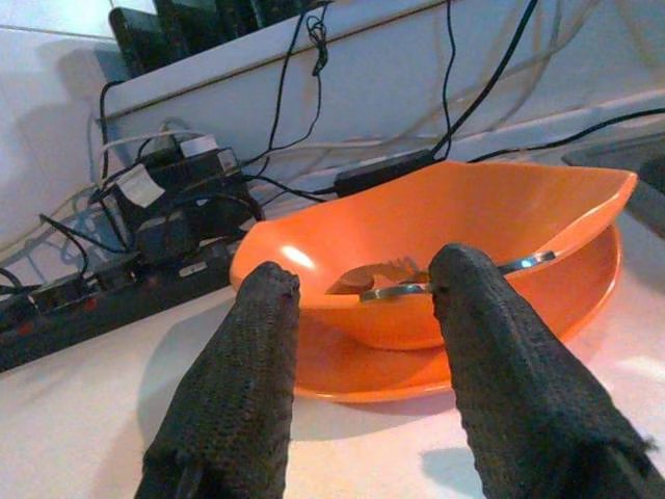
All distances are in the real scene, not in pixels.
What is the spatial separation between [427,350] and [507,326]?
0.455ft

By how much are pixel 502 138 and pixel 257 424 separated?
0.545 metres

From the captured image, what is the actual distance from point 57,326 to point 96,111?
42.7cm

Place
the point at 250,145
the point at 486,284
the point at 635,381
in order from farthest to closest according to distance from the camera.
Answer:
the point at 250,145 > the point at 635,381 > the point at 486,284

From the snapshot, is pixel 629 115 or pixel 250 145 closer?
pixel 629 115

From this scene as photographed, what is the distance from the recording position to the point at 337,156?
23.14 inches

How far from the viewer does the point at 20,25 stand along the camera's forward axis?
1.858 ft

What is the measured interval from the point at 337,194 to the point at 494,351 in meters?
0.492

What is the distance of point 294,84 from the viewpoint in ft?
1.840

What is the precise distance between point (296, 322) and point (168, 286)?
32.2cm

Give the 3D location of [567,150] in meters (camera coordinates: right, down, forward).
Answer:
(0.272, -0.118, 0.482)

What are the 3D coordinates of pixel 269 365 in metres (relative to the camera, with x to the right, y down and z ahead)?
(-0.011, 0.019, 0.068)

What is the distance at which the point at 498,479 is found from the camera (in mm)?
67

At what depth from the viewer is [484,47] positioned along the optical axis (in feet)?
1.577

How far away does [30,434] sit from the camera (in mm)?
250

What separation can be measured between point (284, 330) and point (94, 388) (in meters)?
0.265

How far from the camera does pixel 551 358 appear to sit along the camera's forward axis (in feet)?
0.206

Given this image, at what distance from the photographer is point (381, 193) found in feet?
1.012

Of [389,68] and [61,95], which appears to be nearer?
[389,68]

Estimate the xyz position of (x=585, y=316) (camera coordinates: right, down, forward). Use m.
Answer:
(0.108, 0.028, 0.178)

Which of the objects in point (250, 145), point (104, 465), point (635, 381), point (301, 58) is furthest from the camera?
point (250, 145)

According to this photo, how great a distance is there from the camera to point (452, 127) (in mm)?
499

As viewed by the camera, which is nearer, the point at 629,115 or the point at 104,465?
the point at 104,465
